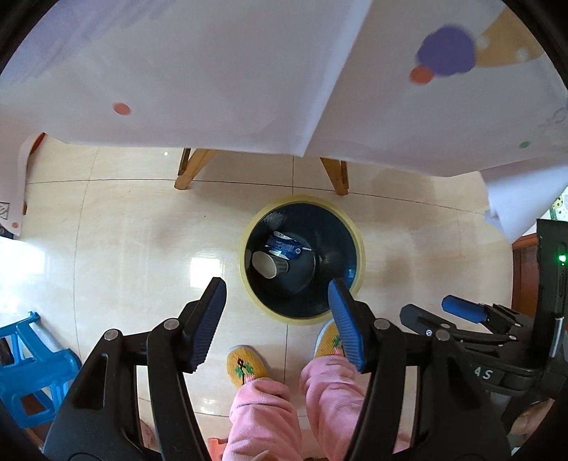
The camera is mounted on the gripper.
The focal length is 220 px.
Which is nearest the camera out of the spot at <153, 254> and the white cloth at <213, 71>?
The white cloth at <213, 71> is the nearer one.
Let me know the depth of the crumpled blue wrapper at <284, 245>. I need it in inches.
23.0 inches.
how far past the paper cup at <268, 265> is the spot at <454, 231>, depth-wise
I need it in inches.
That's about 6.9 inches.
What's the extra depth of the spot at <466, 235> beyond the spot at <309, 361>? I need it in inches.
About 6.6 inches.
I'm trying to figure out how much farther back the spot at <454, 290> is than the spot at <306, 228>. Any idea? I need it in inches.
Estimated 5.3 inches.
